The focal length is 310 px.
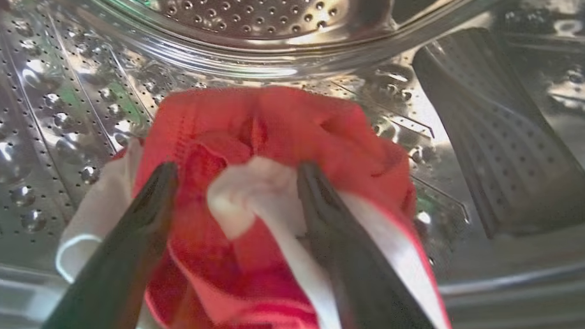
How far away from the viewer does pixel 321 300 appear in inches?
3.32

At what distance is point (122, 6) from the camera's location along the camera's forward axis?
0.855ft

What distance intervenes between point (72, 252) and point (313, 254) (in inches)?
3.00

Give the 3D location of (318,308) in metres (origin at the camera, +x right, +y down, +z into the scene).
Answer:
(0.006, 0.036, 0.085)

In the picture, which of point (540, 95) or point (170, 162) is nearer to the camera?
point (170, 162)

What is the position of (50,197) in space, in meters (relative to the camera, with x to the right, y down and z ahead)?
(-0.150, 0.022, 0.178)

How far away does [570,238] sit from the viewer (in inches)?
7.14

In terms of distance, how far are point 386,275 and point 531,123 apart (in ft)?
0.638

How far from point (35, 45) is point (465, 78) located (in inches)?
12.78

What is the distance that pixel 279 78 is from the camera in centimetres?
32.2

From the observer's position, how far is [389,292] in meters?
0.068

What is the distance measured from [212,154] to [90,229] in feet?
0.158

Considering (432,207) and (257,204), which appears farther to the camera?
(432,207)

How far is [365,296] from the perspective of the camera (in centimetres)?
7.0

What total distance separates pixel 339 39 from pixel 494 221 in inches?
8.25

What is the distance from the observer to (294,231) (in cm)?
9.1

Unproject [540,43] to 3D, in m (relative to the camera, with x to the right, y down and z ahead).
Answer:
(0.179, -0.088, 0.240)

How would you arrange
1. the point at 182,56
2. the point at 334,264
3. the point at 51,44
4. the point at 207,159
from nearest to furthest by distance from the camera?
the point at 334,264 → the point at 207,159 → the point at 51,44 → the point at 182,56

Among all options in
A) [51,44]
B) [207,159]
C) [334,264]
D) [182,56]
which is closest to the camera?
[334,264]

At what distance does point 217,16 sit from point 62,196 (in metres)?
0.209

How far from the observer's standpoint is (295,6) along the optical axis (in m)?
0.295

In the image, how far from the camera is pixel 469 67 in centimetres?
24.6

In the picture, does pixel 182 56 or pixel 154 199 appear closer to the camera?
pixel 154 199
